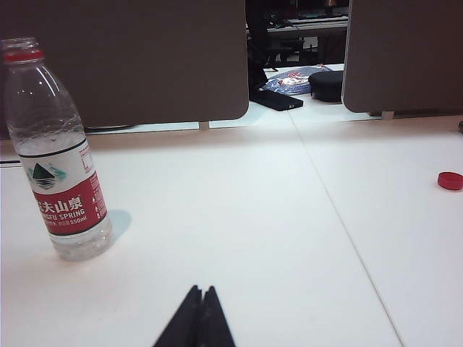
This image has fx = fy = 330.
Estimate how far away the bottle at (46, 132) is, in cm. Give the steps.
Physical size ≈ 22.7 cm
Endpoints: (15, 38), (88, 258)
Apparent size = √((88 - 15)² + (258 - 38)²) = 232 px
Depth = focal length · physical size / apparent size = 330 · 22.7 / 232 = 32.3 cm
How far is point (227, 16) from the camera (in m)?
0.610
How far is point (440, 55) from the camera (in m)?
0.638
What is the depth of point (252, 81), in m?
0.944
